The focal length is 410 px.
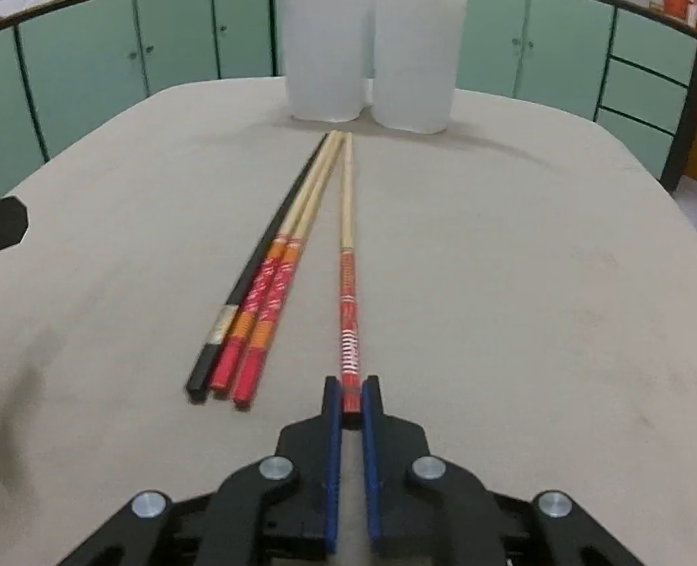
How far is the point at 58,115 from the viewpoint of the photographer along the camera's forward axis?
109.3 centimetres

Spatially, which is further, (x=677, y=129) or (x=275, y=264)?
(x=677, y=129)

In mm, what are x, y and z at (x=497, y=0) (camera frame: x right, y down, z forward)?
(616, -1182, 1313)

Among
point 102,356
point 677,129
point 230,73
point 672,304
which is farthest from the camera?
point 230,73

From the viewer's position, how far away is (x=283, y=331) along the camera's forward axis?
153 mm

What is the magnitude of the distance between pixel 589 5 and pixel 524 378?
1.752m

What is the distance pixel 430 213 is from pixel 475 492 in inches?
6.74

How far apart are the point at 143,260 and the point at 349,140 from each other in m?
0.174

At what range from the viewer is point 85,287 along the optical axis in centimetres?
17.1

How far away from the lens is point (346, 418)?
12.4 cm

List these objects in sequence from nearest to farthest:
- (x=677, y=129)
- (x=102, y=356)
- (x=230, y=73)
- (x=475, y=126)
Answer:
(x=102, y=356) < (x=475, y=126) < (x=677, y=129) < (x=230, y=73)

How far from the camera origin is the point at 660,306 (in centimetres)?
16.3

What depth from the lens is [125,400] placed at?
0.412 ft

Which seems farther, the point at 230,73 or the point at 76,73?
the point at 230,73

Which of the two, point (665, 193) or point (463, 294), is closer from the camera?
point (463, 294)

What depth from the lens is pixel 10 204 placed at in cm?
11.2

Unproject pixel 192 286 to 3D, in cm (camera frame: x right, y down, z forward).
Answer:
(-6.9, 0.1, 17.1)

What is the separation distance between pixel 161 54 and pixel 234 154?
1.533 meters

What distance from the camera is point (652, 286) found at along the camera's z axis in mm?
174

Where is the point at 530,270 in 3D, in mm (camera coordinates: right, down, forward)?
(87, -6, 182)

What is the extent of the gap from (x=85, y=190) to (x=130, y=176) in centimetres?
3.8

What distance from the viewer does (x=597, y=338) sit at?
14.9 cm

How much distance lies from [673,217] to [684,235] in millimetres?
25
